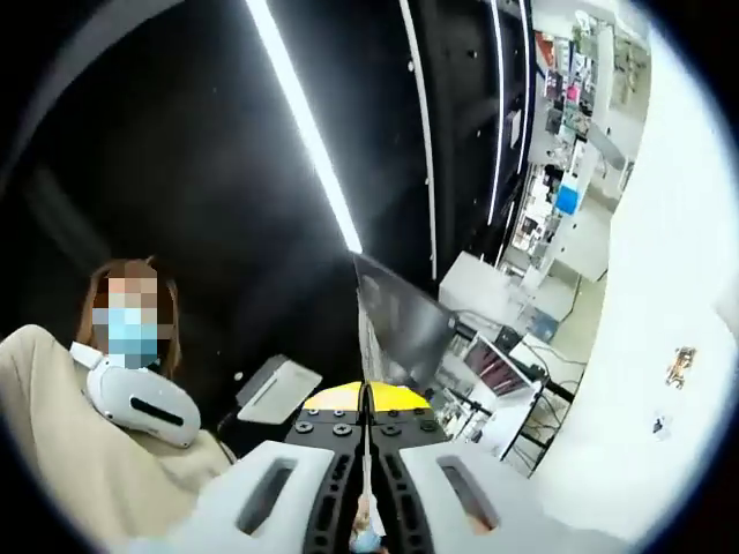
I wonder if the spot at pixel (482, 234) is further away from the camera than the spot at pixel (229, 272). (Y/N)

Y

Distance of the spot at pixel (310, 298) relative to the spot at pixel (249, 155) (metres)?

About 1.57 m

For the spot at pixel (310, 298) and the spot at pixel (303, 225), whose distance to the camera is larger?

The spot at pixel (310, 298)

